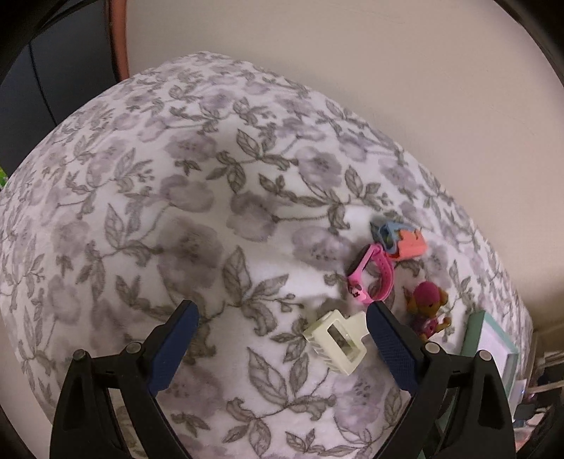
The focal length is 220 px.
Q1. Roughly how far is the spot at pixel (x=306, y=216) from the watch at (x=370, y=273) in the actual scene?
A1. 3.7 inches

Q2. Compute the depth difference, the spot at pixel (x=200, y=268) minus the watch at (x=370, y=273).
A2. -1.3 inches

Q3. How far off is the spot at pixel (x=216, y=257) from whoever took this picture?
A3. 7.4 inches

